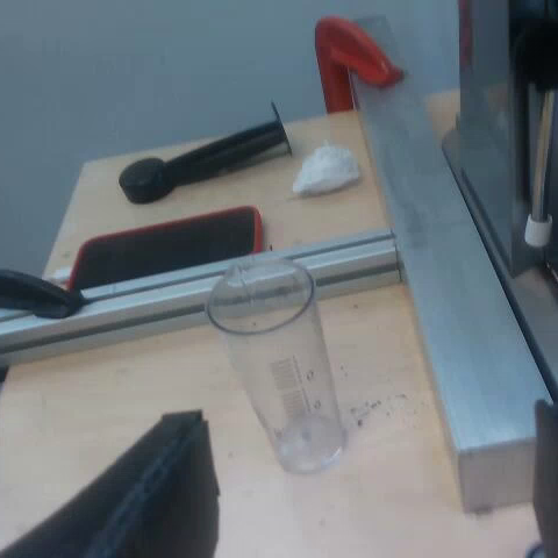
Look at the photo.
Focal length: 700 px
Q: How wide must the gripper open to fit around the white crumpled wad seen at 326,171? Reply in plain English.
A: It's about 53 mm across.
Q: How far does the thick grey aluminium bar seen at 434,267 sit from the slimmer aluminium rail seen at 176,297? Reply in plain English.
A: My estimate is 181 mm.
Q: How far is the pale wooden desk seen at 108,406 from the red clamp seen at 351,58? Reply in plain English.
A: They're about 385 mm apart.
